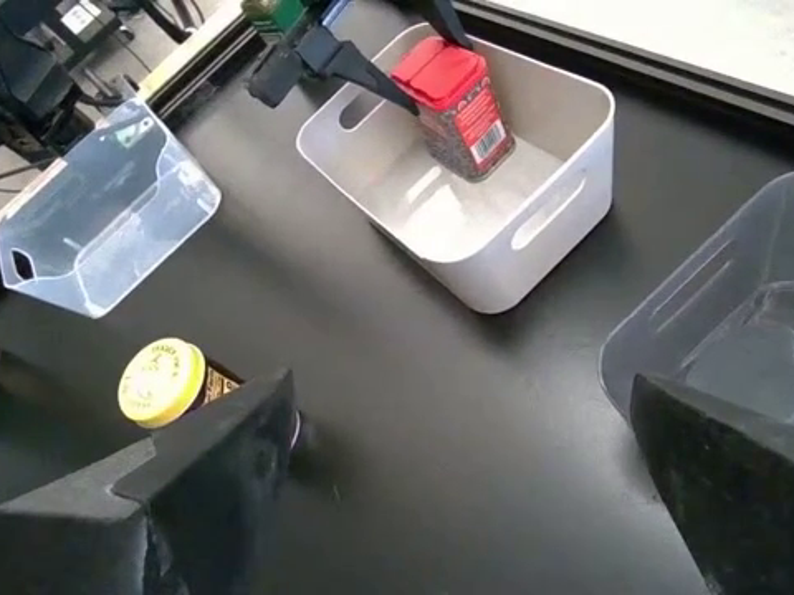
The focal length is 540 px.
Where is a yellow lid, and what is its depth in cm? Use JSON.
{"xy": [161, 385], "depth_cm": 28.9}
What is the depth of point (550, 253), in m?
0.338
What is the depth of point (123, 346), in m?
0.502
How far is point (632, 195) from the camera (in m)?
0.362
